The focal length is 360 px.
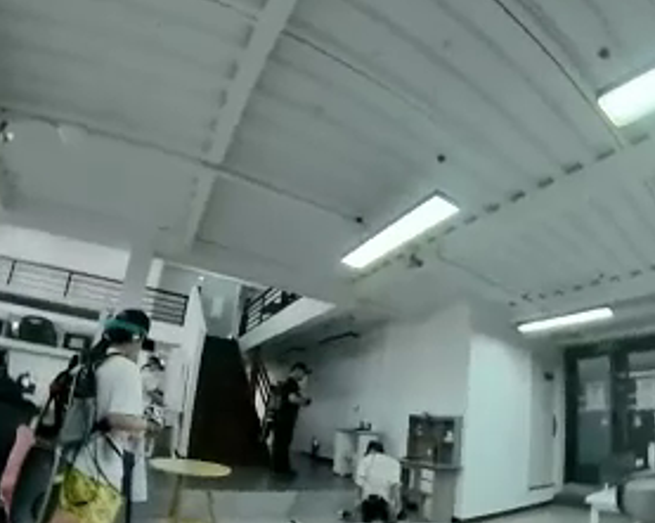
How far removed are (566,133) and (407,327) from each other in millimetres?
3531

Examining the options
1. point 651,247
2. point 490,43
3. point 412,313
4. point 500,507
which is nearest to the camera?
point 490,43

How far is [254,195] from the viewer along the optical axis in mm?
3006

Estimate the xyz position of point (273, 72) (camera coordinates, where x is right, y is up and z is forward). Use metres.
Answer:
(-0.304, 1.015, 1.913)

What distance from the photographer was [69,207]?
130.19 inches

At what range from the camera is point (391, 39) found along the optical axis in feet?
5.38

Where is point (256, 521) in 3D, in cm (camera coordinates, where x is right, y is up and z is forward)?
(-81.9, -255.8, 299.7)

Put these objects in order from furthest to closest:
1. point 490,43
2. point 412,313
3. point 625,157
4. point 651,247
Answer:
point 412,313, point 651,247, point 625,157, point 490,43

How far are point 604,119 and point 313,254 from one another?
2.84 m

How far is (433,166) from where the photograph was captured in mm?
2377

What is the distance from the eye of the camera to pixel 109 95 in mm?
2103

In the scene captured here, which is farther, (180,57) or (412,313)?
(412,313)

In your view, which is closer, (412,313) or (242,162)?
(242,162)

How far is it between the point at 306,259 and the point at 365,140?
188.1cm

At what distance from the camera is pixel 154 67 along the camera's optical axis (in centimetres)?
192.4

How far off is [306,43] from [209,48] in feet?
1.64

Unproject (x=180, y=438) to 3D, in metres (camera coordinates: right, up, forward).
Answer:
(-2.275, -2.512, 4.786)

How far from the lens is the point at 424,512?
3276 millimetres

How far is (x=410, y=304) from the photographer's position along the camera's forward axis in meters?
4.69

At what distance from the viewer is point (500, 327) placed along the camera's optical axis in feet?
14.06

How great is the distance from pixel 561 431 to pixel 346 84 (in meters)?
5.32

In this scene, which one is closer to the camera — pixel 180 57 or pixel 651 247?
pixel 180 57

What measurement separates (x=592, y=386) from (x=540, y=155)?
4080mm
